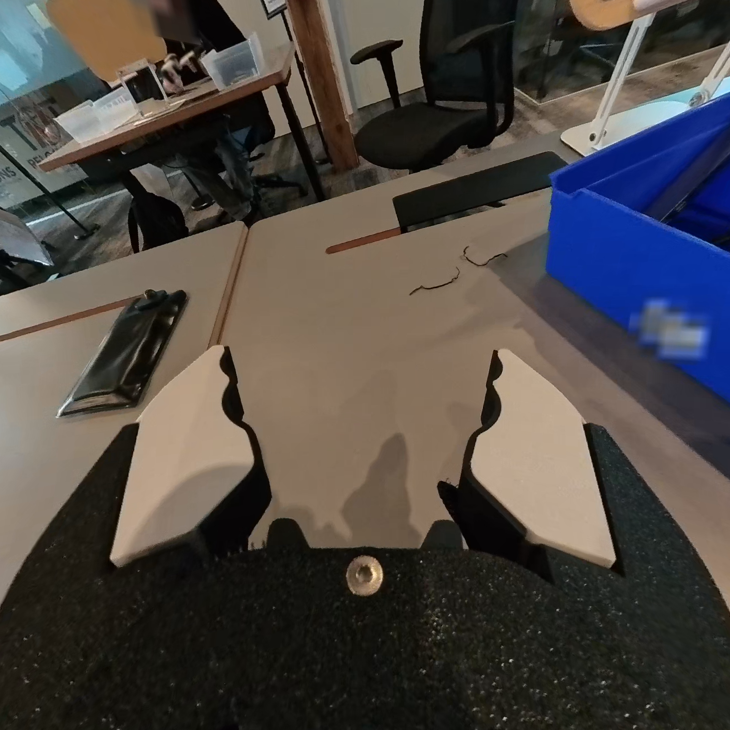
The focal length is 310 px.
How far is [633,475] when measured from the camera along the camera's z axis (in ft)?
0.226

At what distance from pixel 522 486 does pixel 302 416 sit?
25.9 centimetres

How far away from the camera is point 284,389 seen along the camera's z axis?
33.2cm

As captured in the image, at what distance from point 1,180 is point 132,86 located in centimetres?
391.8

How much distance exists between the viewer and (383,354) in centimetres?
32.7

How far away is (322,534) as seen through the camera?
9.36 inches

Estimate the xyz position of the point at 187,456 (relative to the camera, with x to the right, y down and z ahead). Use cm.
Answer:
(-4.2, 2.2, 7.3)

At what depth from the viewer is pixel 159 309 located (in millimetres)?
445

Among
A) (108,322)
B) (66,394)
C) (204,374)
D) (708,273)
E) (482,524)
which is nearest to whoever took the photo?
(482,524)

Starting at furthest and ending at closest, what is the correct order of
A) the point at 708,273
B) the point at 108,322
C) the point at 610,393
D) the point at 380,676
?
the point at 108,322 > the point at 610,393 > the point at 708,273 > the point at 380,676

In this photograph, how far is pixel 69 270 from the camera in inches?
100.98

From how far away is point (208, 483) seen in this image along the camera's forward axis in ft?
0.219

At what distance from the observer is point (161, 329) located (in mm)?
426

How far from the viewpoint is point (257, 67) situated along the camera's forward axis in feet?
4.150

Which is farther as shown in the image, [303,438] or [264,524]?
[303,438]

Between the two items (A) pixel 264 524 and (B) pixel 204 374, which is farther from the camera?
(A) pixel 264 524

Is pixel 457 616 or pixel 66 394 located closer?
pixel 457 616

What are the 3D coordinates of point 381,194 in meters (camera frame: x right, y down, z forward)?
(0.029, -0.297, 0.534)

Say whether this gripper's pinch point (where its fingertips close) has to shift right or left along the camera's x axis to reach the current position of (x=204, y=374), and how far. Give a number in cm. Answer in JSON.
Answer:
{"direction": "left", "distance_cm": 5.2}

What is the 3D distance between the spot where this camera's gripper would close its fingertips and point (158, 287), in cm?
52.2

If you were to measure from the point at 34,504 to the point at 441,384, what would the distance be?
43.1cm

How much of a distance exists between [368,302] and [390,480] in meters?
0.216

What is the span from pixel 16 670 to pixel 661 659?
9.0 centimetres

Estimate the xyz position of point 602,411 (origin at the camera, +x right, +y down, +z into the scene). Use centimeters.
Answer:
(18.7, 3.6, 24.1)

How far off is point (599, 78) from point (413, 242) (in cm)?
296.2

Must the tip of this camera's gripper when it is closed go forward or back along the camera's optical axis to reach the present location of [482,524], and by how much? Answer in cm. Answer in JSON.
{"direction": "back", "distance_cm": 7.3}

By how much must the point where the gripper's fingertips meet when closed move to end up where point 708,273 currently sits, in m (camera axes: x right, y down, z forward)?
(0.212, -0.046, 0.045)
